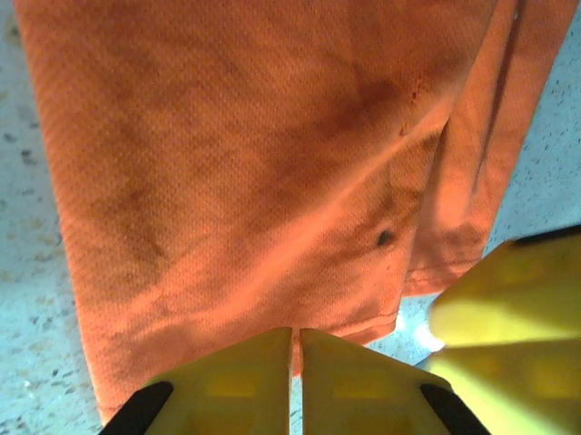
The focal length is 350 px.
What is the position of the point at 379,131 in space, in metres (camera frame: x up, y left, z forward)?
(0.029, -0.030, 0.120)

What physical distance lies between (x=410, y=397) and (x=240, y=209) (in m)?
0.071

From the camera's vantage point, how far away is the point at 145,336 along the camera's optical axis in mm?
109

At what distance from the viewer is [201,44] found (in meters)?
0.086

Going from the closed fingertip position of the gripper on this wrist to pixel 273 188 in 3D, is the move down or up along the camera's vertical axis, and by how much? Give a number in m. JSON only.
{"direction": "up", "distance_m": 0.043}

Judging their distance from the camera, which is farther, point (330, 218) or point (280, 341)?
point (330, 218)

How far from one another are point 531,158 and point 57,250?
255 mm

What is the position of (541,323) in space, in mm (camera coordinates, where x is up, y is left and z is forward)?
(-30, -70, 98)

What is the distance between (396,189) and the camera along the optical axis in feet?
0.464

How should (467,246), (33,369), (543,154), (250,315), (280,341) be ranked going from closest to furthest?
(280,341) → (33,369) → (250,315) → (467,246) → (543,154)

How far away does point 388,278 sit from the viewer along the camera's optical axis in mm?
158

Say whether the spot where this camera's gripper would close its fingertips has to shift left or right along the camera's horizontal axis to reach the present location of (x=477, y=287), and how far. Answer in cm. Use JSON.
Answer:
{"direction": "right", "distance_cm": 5.6}

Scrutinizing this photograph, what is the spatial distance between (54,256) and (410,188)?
0.125m

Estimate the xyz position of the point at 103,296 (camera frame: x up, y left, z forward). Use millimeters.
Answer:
(-22, 51, 96)

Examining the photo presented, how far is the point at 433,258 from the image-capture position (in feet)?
0.616

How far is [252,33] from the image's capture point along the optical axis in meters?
0.091

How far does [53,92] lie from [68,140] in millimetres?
10

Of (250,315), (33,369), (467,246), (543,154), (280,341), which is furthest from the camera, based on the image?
(543,154)

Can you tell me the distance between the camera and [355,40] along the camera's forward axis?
0.353 ft

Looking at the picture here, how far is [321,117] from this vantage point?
4.43 inches

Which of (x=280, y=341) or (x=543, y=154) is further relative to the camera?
(x=543, y=154)

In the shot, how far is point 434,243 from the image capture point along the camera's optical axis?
184 mm

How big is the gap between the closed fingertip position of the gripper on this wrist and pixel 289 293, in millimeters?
42

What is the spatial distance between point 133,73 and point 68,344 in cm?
8.0

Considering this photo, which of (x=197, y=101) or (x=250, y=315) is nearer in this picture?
(x=197, y=101)

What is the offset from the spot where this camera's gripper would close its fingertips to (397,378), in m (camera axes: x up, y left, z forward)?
(0.005, -0.018, -0.029)
